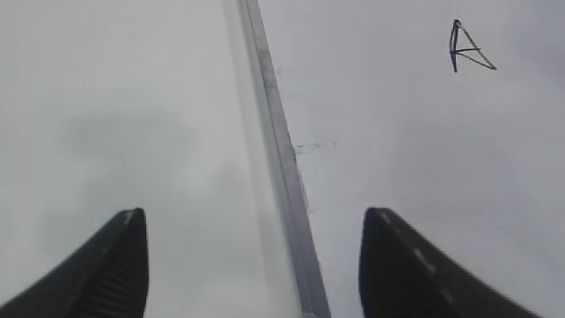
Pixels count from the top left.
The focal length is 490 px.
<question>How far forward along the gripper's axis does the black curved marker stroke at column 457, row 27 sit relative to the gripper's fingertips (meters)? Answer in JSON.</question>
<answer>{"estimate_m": 0.347}</answer>
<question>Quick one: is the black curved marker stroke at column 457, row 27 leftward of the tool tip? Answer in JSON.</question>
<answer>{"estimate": false}</answer>
